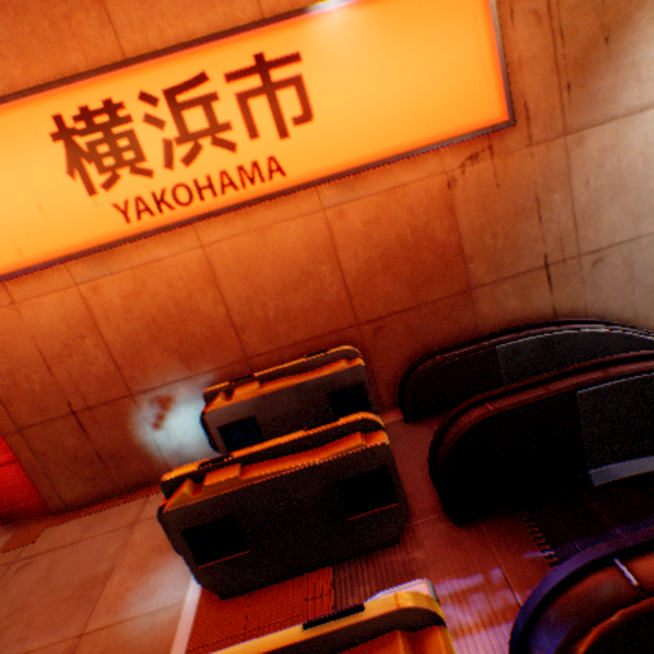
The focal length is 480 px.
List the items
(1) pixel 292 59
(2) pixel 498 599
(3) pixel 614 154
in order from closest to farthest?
(2) pixel 498 599
(1) pixel 292 59
(3) pixel 614 154

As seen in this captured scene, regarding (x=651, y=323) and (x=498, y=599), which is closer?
(x=498, y=599)

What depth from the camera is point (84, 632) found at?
14.9 ft

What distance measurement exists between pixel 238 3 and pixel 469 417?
15.6 ft

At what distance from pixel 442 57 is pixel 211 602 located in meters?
5.87

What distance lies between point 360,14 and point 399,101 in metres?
0.90

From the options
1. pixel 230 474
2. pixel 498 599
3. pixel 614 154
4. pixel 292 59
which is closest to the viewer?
pixel 498 599

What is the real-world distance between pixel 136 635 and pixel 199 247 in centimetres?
396

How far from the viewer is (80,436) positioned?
21.3 feet

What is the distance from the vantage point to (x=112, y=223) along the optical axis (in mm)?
5548

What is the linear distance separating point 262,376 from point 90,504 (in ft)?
10.3

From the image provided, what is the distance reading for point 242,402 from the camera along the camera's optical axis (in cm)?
570

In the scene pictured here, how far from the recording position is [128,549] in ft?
18.1

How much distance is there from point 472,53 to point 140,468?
21.3ft

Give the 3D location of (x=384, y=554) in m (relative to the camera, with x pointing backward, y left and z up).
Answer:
(-4.16, -0.52, -2.02)

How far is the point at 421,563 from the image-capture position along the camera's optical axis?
154 inches

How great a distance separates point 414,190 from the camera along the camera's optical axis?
5730 mm

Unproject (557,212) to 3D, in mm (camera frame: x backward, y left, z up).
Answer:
(-5858, -2908, 1425)

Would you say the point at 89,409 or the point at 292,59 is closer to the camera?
the point at 292,59

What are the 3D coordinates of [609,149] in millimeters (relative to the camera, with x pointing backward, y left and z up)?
(-5657, -3464, 2154)

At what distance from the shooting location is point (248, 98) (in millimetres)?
5226

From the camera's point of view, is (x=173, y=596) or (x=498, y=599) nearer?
(x=498, y=599)

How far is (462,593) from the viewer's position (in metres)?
3.53
